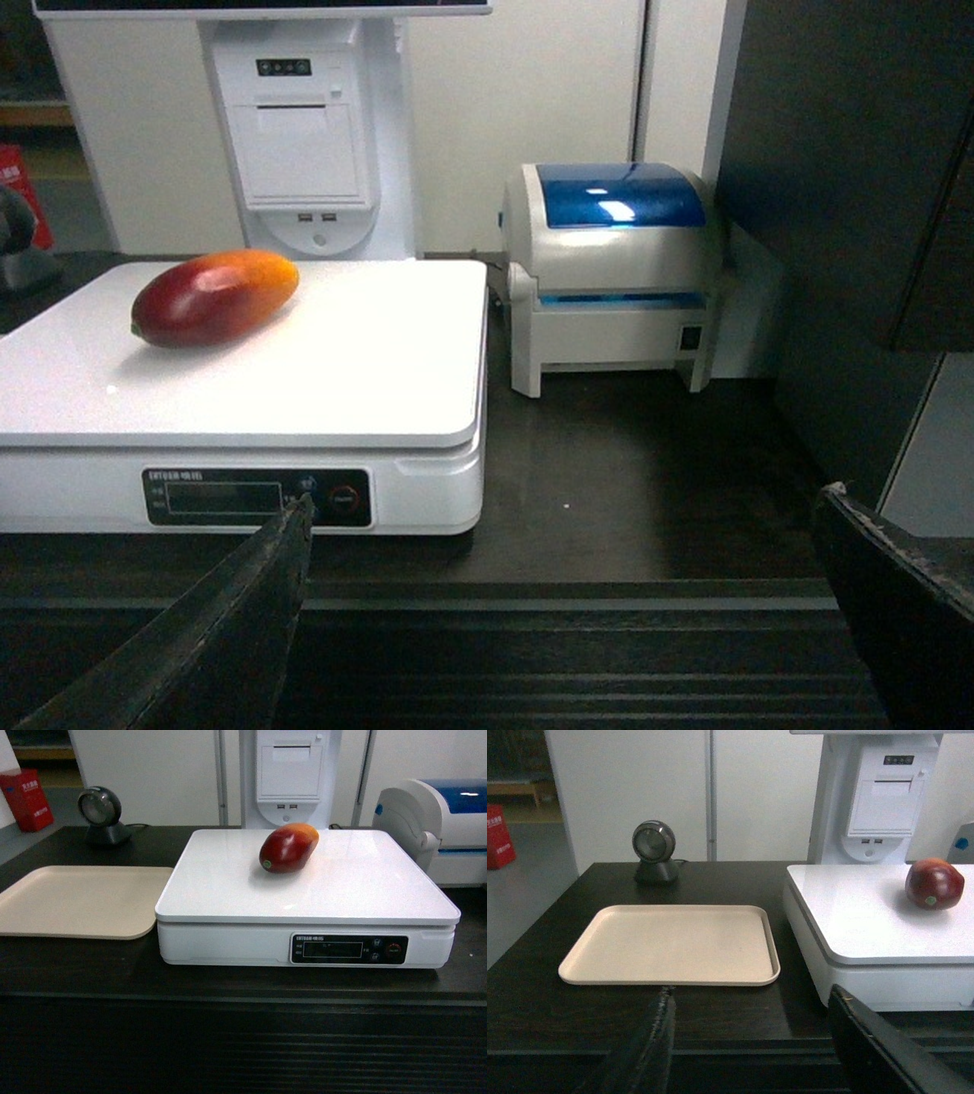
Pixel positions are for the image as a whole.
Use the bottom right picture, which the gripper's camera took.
1. I'd like the distance from the camera to the mango @ (x=934, y=883).
a. 56.9 cm b. 39.2 cm
b.
2. How far should you strafe to line up with the mango @ (x=934, y=883)?
a. left by 24.9 cm b. right by 24.9 cm
b.
